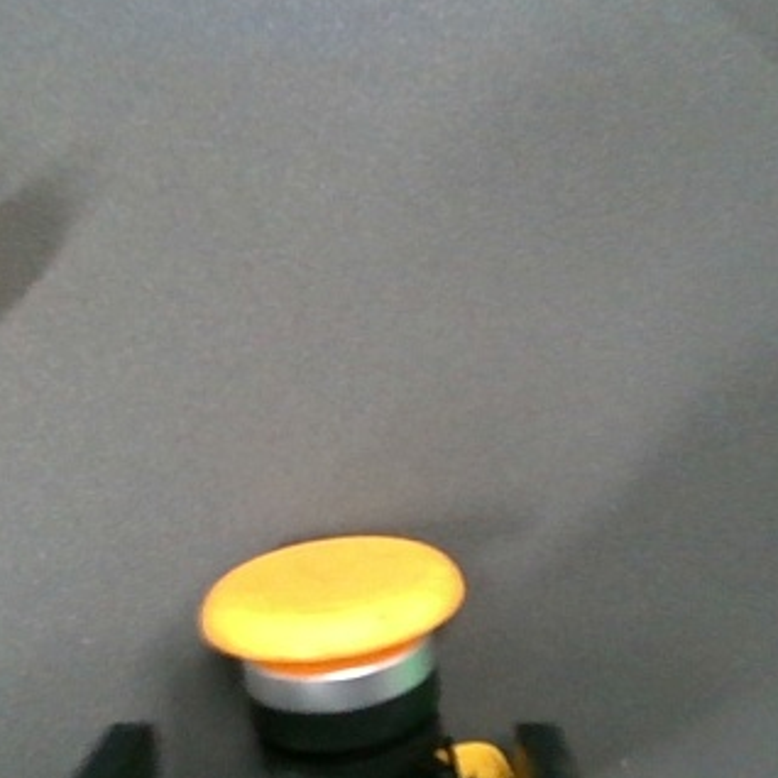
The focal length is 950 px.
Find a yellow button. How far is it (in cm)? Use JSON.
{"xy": [338, 600], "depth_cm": 13.7}
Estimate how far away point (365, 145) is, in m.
0.15
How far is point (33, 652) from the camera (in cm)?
16.2
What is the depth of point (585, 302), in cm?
15.9
